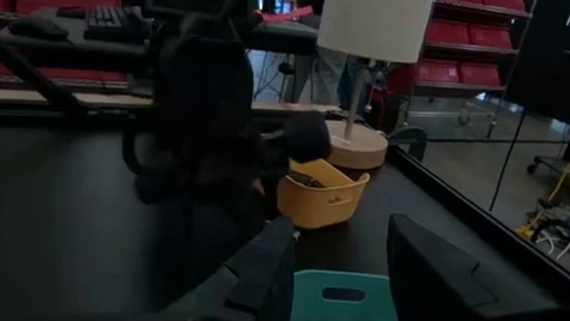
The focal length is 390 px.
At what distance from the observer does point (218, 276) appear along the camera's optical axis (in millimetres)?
71

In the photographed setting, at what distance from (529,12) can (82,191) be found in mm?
4047

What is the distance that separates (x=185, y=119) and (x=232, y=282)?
0.205m

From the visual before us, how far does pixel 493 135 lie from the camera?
369.7cm

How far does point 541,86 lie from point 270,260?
3925 millimetres

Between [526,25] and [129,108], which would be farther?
[526,25]

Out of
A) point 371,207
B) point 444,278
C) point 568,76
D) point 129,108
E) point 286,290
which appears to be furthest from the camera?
point 568,76

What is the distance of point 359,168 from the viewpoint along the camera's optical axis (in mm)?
616

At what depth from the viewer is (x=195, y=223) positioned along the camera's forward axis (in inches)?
16.50

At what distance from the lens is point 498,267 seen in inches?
16.92

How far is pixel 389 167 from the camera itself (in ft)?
2.127

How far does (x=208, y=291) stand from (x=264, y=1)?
147.7 cm

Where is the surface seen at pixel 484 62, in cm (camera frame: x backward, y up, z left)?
(-361.5, 91.6, -187.2)

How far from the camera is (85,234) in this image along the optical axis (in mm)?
376

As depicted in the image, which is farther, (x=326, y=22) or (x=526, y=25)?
(x=526, y=25)

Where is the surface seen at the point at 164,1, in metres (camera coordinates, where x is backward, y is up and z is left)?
(-0.290, 0.116, 0.088)

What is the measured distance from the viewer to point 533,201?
2.581 m

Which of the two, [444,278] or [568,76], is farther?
[568,76]

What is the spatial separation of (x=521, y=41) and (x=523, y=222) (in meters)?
1.965

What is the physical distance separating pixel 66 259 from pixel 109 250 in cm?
3.5

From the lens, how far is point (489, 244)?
1.547 ft

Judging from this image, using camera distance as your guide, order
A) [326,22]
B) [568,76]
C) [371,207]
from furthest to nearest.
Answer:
[568,76]
[326,22]
[371,207]

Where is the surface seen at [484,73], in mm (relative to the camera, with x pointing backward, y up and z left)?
(-3649, 822, -1889)
